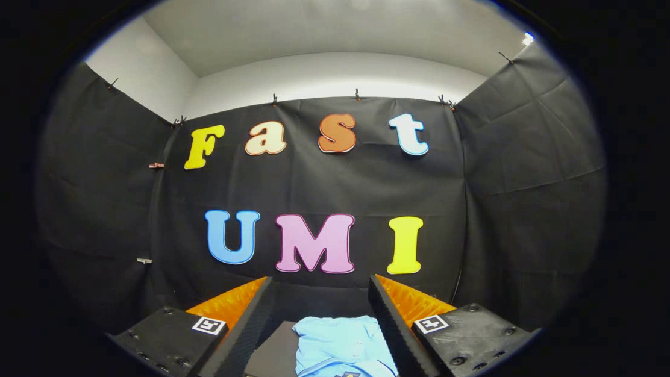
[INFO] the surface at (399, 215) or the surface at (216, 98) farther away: The surface at (216, 98)
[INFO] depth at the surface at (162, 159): 102.4 centimetres
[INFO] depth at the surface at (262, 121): 105.3 centimetres
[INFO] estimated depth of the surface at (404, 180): 86.0 centimetres
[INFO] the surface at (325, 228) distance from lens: 81.5 centimetres
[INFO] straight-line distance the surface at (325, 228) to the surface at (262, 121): 78.8 centimetres
